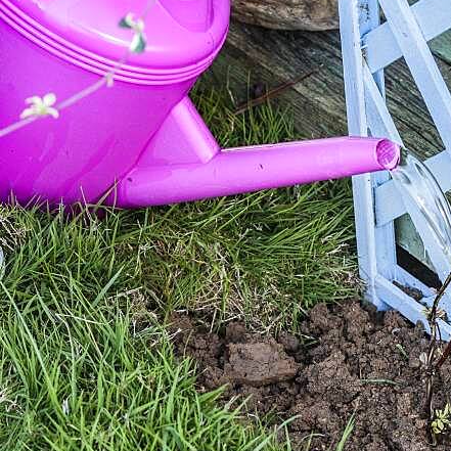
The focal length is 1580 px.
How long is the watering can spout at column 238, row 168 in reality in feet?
0.8ft
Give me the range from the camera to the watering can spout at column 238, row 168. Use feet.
4.6ft
